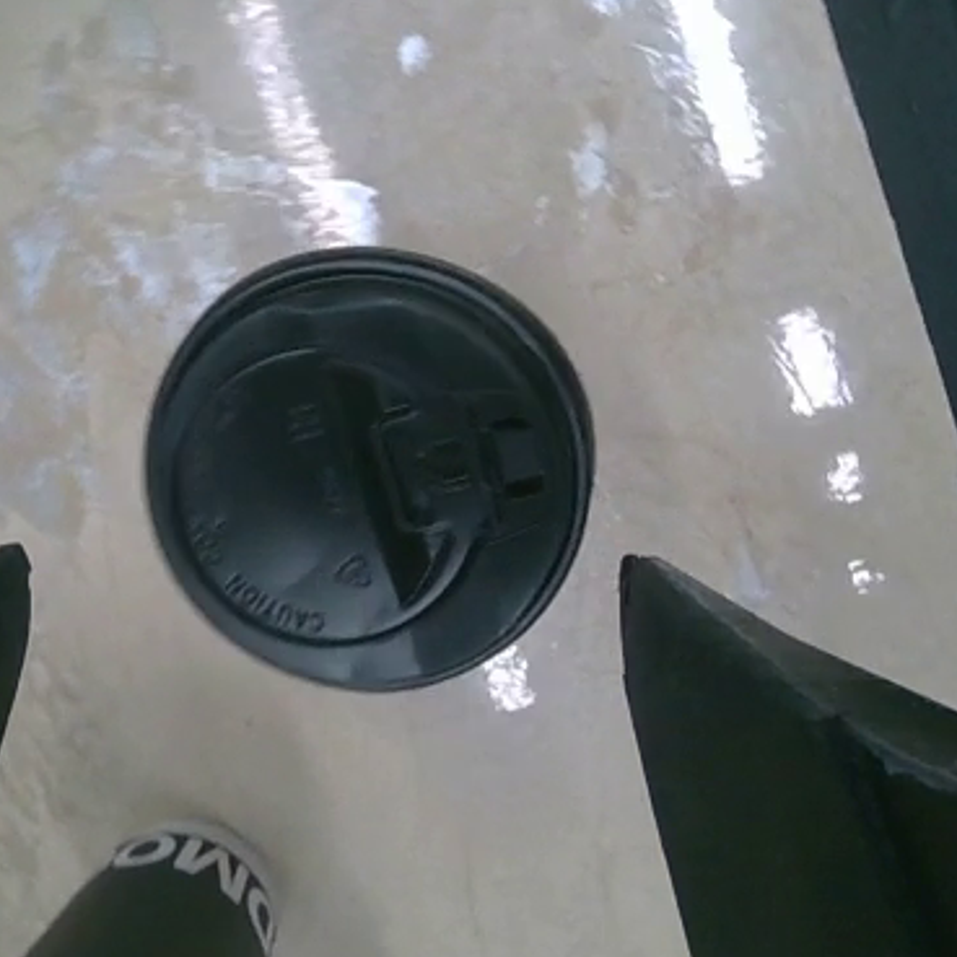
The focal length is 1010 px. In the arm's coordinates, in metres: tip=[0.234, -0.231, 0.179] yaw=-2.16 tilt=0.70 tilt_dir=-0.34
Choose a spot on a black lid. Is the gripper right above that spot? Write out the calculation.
Black lid: at (369, 434)
Spot straight below the gripper: (376, 505)
Offset right in the picture: about -0.001 m
Offset up in the picture: about 0.015 m
Picture right, in the arm's axes = (cos(yaw), sin(yaw)) = (cos(-2.16), sin(-2.16)) = (-0.556, -0.831)
Picture up, in the arm's axes = (-sin(yaw), cos(yaw)) = (0.831, -0.556)
Move = offset right * picture right + offset up * picture up = -0.001 * (-0.556, -0.831) + 0.015 * (0.831, -0.556) = (0.013, -0.008) m
New position = tip + move = (0.234, -0.231) + (0.013, -0.008) = (0.247, -0.239) m
Length of the move = sqrt(0.013^2 + (-0.008)^2) = 0.015 m
Lined up (within 0.02 m)? 0.015 < 0.02, so yes
